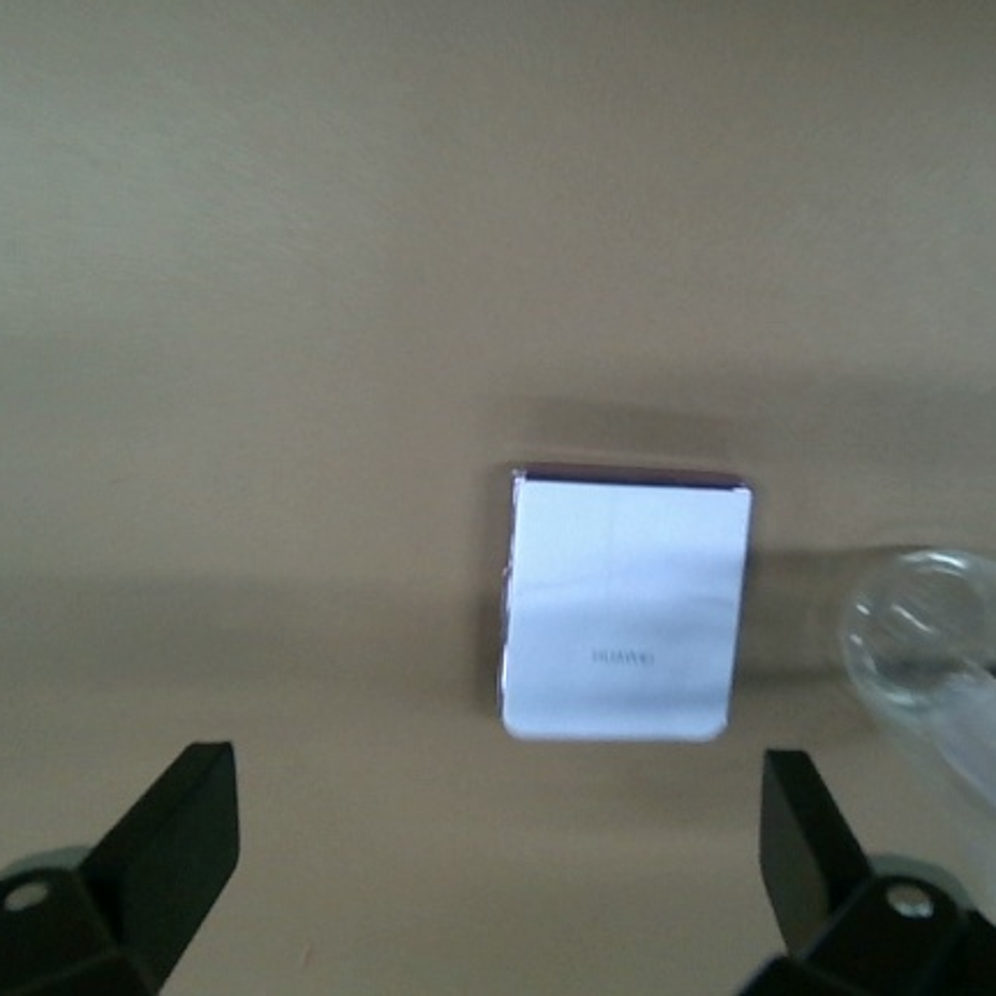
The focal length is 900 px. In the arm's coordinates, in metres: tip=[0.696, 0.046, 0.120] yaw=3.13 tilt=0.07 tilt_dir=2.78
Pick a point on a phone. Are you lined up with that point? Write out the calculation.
Phone: at (627, 606)
Where the gripper would land: (504, 586)
Offset right in the image ≈ 0.038 m
Offset up in the image ≈ -0.009 m
Image right, in the arm's axes = (cos(yaw), sin(yaw)) = (cos(3.13), sin(3.13)) = (-1.000, 0.012)
Image up, in the arm's axes = (-sin(yaw), cos(yaw)) = (-0.012, -1.000)
Move = offset right × image right + offset up × image up = 0.038 × (-1.000, 0.012) + (-0.009) × (-0.012, -1.000) = (-0.038, 0.009) m
New position = tip + move = (0.696, 0.046) + (-0.038, 0.009) = (0.658, 0.055) m
Length of the move = √((-0.038)² + 0.009²) = 0.039 m
Lined up (within 0.02 m)? 0.039 ≥ 0.02, so no
